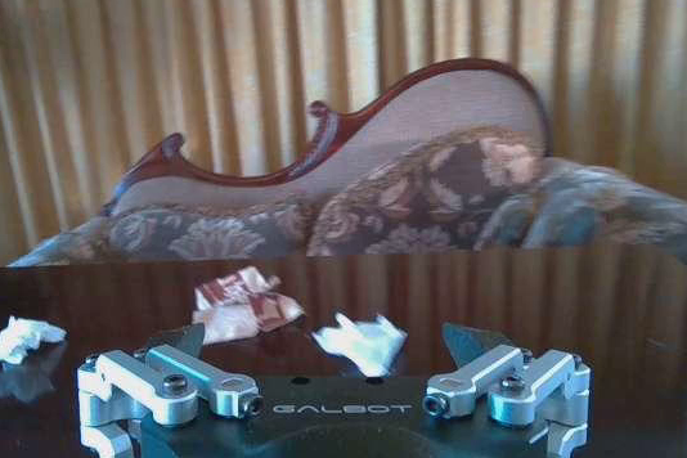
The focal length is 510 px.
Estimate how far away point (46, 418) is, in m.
0.417
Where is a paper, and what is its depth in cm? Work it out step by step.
Position in the image: (25, 335)
Opposite edges: (6, 326), (23, 357)
Span in pixels = √((23 − 6)² + (357 − 326)²) = 35 px
Actual span ≈ 3.7 cm
Distance from the camera = focal length × actual span ÷ span in pixels = 510 × 3.7 ÷ 35 = 53.9 cm
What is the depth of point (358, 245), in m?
1.583
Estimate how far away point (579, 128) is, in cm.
230.3
